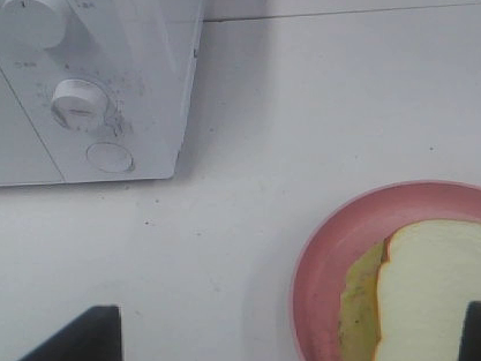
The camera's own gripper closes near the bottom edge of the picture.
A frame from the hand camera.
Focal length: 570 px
[request] Distance from the end of the fingers to the round pink plate at <325, 276>, please. I need it in m. Digits only.
[reply] 0.304
[request] So how far away from us is the sandwich at <441, 300> in this picture, in m? Digits only.
[reply] 0.359
[request] Is the gripper to the left of the sandwich at <441, 300> in the image?
[reply] yes
